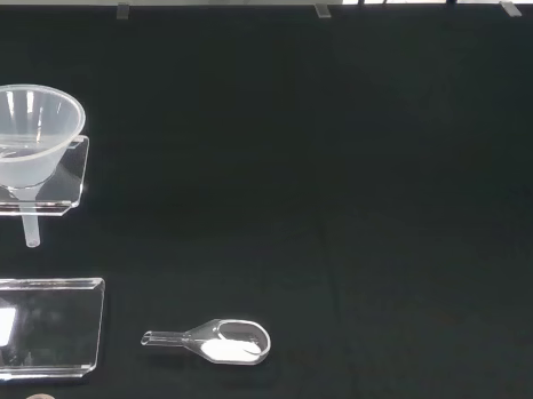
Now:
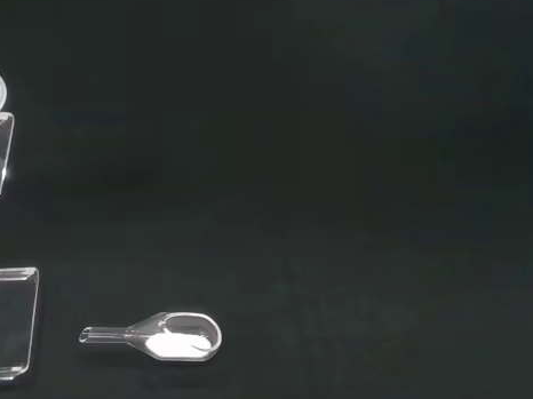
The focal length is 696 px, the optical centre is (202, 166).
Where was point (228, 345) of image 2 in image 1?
[276, 351]
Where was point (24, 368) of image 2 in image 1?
[92, 366]
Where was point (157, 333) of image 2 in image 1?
[212, 338]
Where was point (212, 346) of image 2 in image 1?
[261, 351]
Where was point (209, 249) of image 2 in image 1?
[260, 264]
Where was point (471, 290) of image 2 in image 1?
[510, 307]
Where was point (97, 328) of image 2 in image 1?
[157, 332]
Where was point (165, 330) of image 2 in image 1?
[219, 336]
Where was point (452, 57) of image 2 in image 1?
[494, 87]
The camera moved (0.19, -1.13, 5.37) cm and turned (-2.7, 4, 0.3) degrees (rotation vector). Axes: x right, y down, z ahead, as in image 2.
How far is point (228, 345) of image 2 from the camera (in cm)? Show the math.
Same point in image 1: (276, 351)
Lens distortion: small
Without the rotation = (276, 351) rotated by (2.7, -4, -0.3) degrees = (227, 315)
Disparity in y = 315 - 345 = -30 px
Pixels from centre = 315 - 166 = 149 px
Depth = (focal length × move down - pixels from centre × move ahead) / disparity = (696 × (-1.13) - 149 × 5.37) / (-30) = (-786.48 - 800.13) / (-30) = -1586.61 / (-30) = 52.9 cm
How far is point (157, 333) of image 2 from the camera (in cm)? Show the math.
Same point in image 1: (212, 338)
Lens distortion: small
Without the rotation = (212, 338) rotated by (2.7, -4, -0.3) degrees = (164, 304)
Disparity in y = 304 - 333 = -29 px
Pixels from centre = 304 - 166 = 138 px
Depth = (focal length × move down - pixels from centre × move ahead) / disparity = (696 × (-1.13) - 138 × 5.37) / (-29) = (-786.48 - 741.06) / (-29) = -1527.54 / (-29) = 52.7 cm
